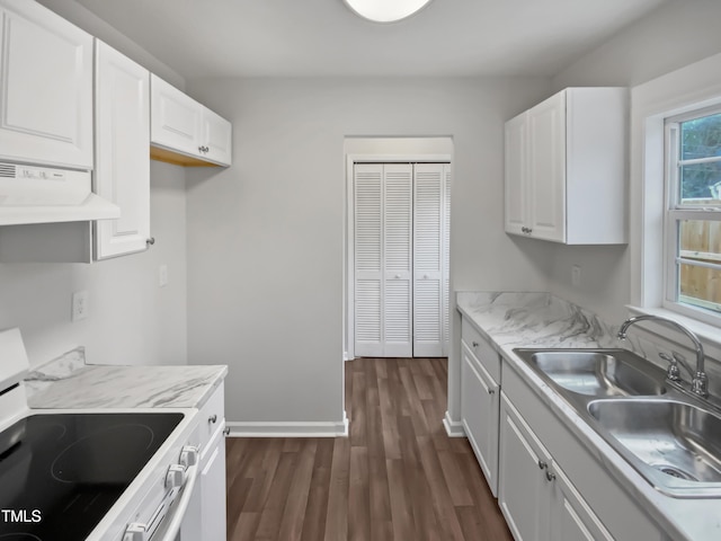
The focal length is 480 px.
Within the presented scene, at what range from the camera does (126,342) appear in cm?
248

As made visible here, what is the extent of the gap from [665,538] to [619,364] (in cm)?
121

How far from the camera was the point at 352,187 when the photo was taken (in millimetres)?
4930

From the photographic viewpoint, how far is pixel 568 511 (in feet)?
5.02

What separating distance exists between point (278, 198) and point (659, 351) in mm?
2346

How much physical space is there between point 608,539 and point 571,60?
8.44ft

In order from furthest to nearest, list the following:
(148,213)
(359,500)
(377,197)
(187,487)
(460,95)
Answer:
(377,197)
(460,95)
(359,500)
(148,213)
(187,487)

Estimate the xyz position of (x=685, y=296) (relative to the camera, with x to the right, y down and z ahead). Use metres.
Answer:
(1.43, 0.12, 2.12)

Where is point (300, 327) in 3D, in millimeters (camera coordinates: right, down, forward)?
(-418, 395, 3326)

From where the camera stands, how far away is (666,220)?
2184 mm

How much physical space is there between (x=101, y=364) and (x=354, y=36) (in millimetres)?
2006

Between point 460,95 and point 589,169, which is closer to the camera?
point 589,169

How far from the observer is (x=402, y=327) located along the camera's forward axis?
202 inches

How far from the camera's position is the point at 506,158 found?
319 centimetres

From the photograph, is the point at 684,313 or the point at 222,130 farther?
the point at 222,130

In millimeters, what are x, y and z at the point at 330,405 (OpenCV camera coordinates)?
(-209, 942, 3354)

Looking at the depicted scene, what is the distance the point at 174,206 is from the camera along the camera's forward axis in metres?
3.07

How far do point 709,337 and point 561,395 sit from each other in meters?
0.59

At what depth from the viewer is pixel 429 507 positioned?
251 cm

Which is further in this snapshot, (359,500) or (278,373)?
(278,373)

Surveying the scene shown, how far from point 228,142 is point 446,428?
2462mm

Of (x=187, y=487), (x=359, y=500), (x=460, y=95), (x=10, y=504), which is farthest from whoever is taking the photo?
(x=460, y=95)

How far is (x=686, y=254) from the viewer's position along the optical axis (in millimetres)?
2098
